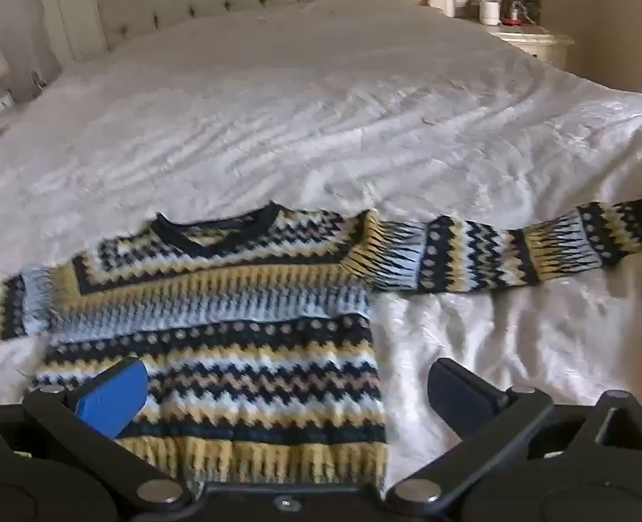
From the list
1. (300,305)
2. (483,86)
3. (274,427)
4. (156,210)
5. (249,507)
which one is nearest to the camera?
(249,507)

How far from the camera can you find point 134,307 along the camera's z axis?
485 millimetres

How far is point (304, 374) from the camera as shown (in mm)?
404

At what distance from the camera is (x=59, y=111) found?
1.142 meters

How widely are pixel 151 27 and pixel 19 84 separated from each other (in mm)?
761

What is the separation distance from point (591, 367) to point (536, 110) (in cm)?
61.8

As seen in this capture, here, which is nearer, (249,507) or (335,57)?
(249,507)

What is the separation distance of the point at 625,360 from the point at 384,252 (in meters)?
0.307

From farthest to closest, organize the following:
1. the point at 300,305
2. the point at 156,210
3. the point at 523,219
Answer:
1. the point at 156,210
2. the point at 523,219
3. the point at 300,305

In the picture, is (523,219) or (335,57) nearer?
(523,219)

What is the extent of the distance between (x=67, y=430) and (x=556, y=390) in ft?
1.356

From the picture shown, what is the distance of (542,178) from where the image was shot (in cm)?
57.0

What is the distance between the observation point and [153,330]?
1.515 ft

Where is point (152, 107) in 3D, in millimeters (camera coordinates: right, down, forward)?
(-441, -407, 1041)

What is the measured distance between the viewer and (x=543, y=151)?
590 millimetres

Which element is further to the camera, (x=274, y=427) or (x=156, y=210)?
(x=156, y=210)

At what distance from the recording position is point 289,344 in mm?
435

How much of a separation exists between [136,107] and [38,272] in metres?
0.689

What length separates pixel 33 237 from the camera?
624 mm

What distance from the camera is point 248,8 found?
5.350ft

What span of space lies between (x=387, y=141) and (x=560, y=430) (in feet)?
2.387

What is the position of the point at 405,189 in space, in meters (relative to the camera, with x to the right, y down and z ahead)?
(0.125, -0.105, 0.628)

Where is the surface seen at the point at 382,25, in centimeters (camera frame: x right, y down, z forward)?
(22.6, -82.2, 136.3)
